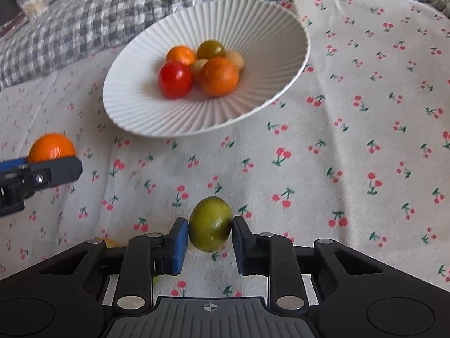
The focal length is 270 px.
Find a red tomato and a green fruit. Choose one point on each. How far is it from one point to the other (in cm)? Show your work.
Red tomato: at (175, 79), depth ≈ 24.8 cm
Green fruit: at (211, 223), depth ≈ 13.1 cm
Difference in the image plane ≈ 11.2 cm
Depth difference = 24.8 − 13.1 = 11.7 cm
Distance = √(difference in the image plane² + depth difference²) = √(11.2² + 11.7²) = 16.2 cm
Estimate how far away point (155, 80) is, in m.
0.288
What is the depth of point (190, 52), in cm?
27.8
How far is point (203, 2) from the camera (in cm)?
33.3
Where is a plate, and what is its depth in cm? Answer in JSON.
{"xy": [247, 26], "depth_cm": 28.2}
